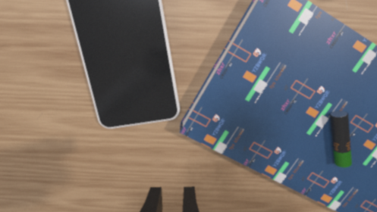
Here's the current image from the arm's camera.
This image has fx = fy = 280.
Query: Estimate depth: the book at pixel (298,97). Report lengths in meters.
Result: That's 0.238 meters.
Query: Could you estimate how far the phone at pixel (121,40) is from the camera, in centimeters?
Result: Somewhere near 23.8 centimeters.
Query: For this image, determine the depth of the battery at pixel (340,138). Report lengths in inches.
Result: Estimated at 9.3 inches.
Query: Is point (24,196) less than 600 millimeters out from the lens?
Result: yes
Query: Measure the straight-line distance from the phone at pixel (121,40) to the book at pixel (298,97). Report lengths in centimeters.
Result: ~16.1 centimeters
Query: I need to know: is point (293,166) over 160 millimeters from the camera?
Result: yes
